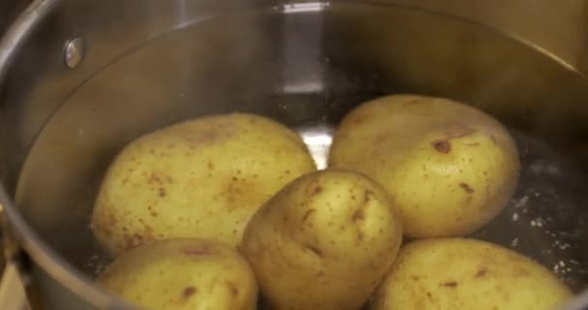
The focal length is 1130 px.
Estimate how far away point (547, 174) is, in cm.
52.2
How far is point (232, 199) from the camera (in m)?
0.45
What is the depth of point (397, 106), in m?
0.49
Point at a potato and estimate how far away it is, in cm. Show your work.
Position in the image: (196, 179)
Endpoints: (92, 218), (303, 142)
Apparent size = √((303 - 92)² + (218 - 142)²) = 224 px
Real size ≈ 9.0 cm
Depth = focal length × real size / apparent size = 1130 × 9.0 / 224 = 45.4 cm
